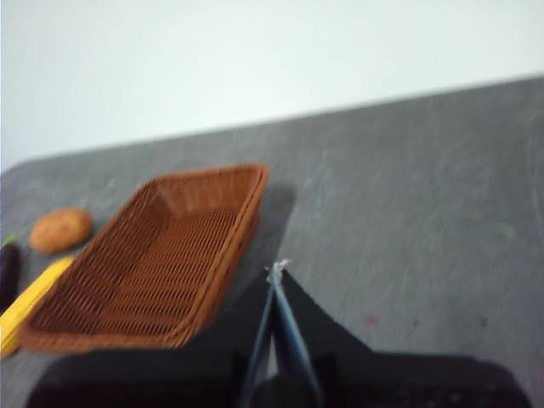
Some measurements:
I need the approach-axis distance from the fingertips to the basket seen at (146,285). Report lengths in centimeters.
Approx. 26.4cm
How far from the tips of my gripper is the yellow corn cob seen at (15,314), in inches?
Approx. 16.5in
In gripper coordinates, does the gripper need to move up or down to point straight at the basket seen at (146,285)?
Down
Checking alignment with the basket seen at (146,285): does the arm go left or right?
Left
